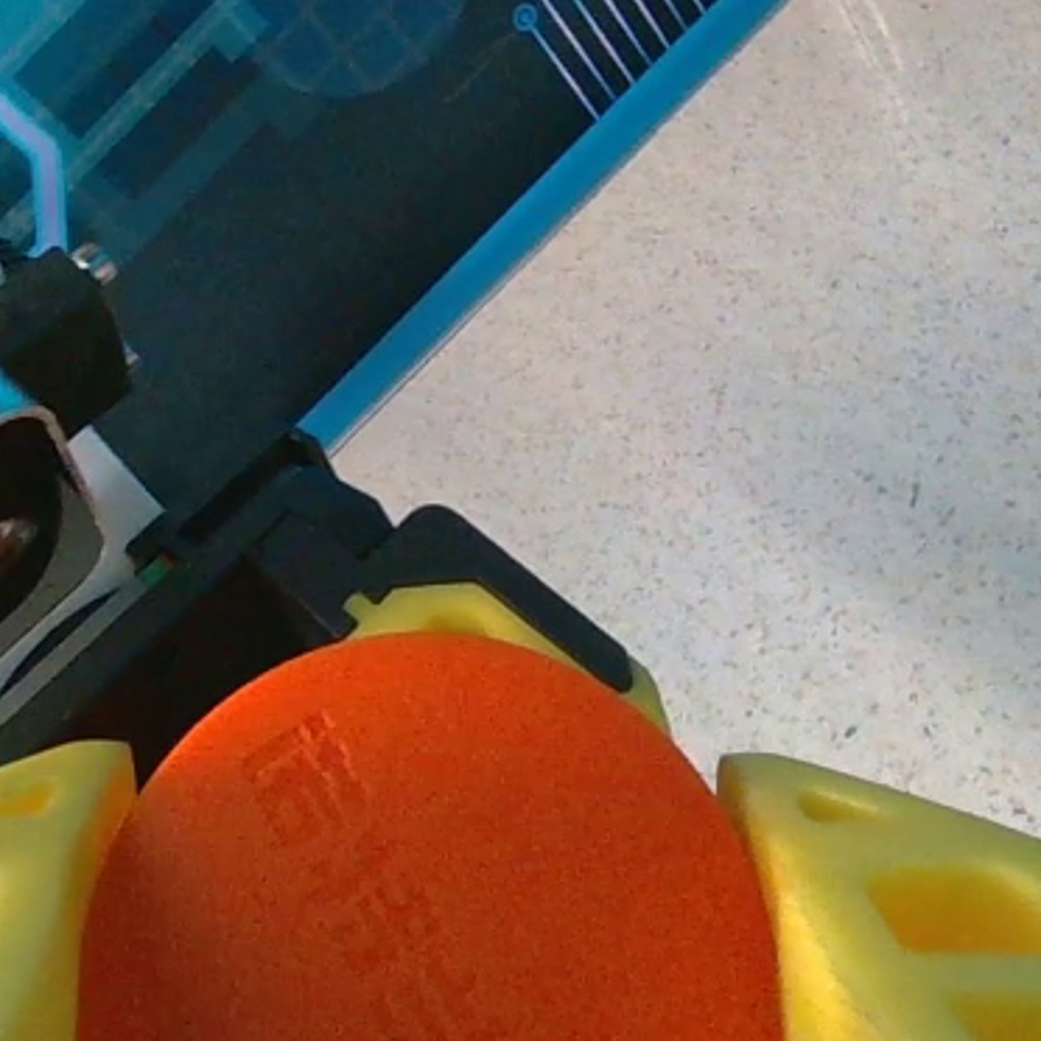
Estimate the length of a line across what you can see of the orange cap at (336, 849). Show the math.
True size ~ 4.4 cm
Edges: (113, 849), (742, 849)
Size in pixels = 742 - 113 = 629 px
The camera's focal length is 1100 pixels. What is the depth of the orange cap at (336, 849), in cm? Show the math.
Depth = focal length * true size / size in pixels = 1100 * 4.4 / 629 = 7.7 cm
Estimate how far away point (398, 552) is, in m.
0.158
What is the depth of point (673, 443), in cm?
54.5
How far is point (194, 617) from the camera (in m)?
0.158
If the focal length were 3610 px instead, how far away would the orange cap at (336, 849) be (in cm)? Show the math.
Depth = focal length * true size / size in pixels = 3610 * 4.4 / 629 = 25.3 cm
